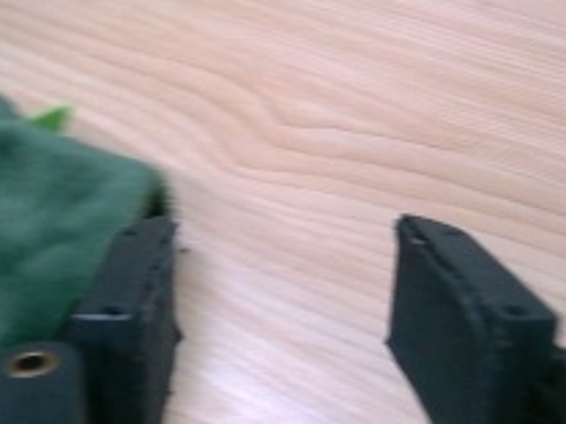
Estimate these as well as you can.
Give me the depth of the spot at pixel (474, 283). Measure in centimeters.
8 cm.
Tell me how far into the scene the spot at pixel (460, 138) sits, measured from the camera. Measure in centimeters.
21 cm, roughly.
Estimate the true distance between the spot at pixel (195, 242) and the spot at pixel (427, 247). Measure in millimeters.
Roughly 114 mm.
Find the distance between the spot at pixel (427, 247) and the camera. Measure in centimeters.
9 cm or so.
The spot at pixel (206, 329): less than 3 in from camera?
nope
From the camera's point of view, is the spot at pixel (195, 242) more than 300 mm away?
nope
